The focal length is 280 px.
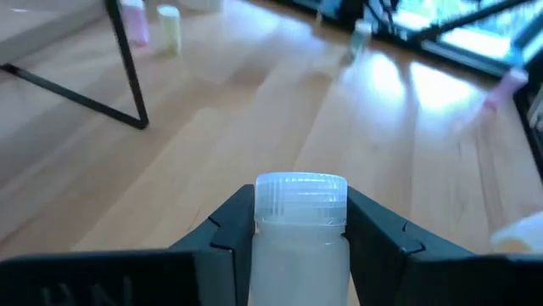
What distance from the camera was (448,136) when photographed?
1.346ft

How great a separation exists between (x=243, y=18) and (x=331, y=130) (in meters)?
0.304

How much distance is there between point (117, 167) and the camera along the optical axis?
0.283 meters

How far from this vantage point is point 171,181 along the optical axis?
283 millimetres

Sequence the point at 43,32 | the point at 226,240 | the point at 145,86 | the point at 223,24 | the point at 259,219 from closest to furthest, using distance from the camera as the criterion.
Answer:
the point at 226,240, the point at 259,219, the point at 43,32, the point at 145,86, the point at 223,24

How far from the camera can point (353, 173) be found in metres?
0.332

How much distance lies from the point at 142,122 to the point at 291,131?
0.588 ft

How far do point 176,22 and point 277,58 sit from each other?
0.163m

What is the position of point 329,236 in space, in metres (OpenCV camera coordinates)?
(0.017, 0.025, 0.085)

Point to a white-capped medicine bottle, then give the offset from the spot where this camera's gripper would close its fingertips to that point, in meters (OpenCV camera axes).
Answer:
(299, 212), offset (-0.002, -0.002, -0.025)

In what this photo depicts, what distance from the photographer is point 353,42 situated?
481mm

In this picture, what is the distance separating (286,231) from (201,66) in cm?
37.7

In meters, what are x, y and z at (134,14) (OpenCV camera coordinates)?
(-0.193, -0.195, 0.376)

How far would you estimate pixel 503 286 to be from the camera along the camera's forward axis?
0.037m

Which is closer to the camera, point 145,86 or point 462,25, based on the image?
point 145,86

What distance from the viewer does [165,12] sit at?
368mm

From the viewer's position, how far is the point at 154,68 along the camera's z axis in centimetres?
38.7
